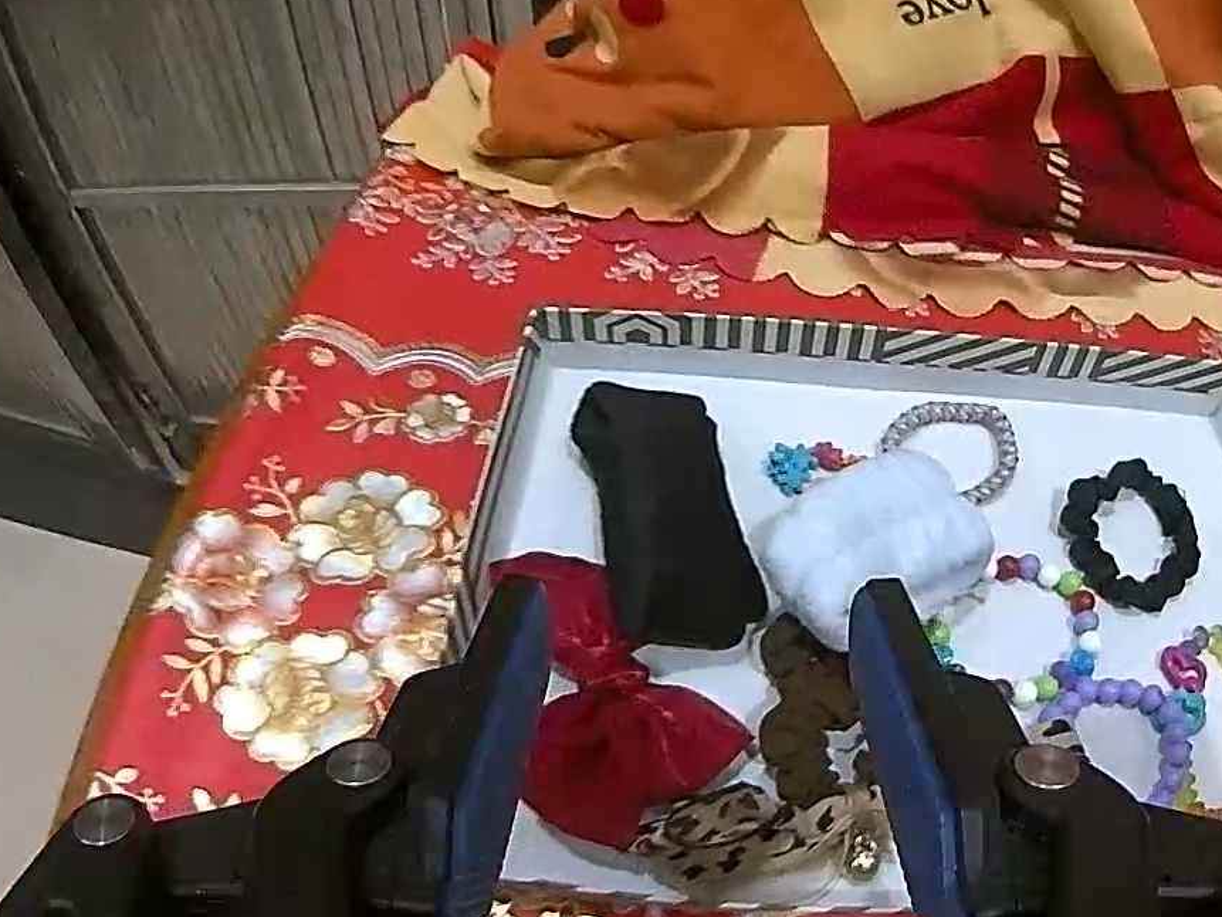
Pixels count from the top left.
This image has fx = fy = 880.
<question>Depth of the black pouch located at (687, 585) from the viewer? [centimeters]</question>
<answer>28.2 centimeters.</answer>
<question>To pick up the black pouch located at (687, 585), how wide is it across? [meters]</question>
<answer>0.047 meters.</answer>
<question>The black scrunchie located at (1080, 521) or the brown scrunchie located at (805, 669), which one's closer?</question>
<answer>The brown scrunchie.</answer>
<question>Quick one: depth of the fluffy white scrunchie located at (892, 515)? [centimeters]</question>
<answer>28.4 centimeters.</answer>
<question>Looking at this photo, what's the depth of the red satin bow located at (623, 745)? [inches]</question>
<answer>10.1 inches.</answer>
